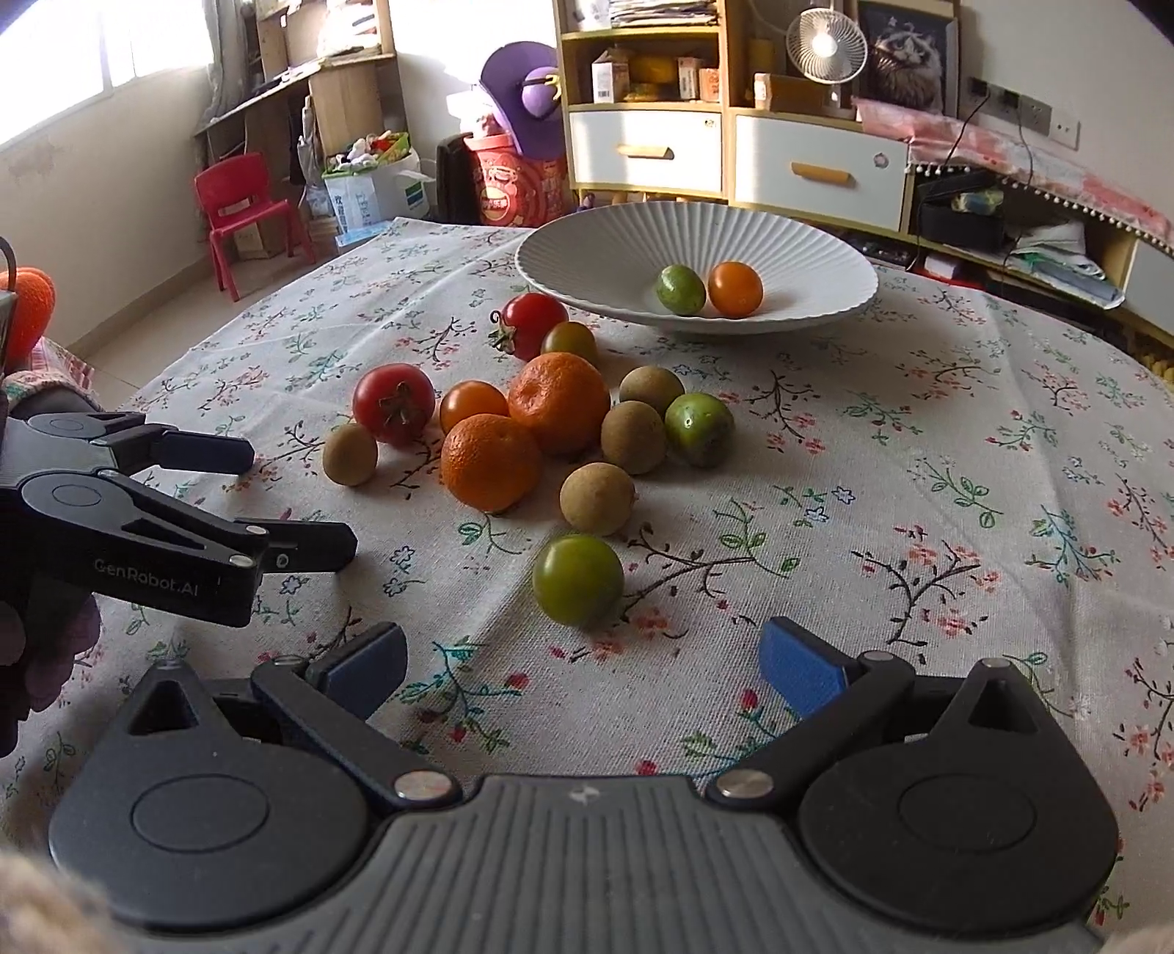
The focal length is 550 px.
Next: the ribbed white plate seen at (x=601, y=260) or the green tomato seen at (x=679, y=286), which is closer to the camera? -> The green tomato.
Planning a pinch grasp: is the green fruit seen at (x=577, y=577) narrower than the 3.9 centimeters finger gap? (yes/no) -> Yes.
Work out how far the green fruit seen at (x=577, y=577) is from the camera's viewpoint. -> 152 millimeters.
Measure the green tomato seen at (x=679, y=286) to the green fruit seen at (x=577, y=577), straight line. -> 193 millimeters.
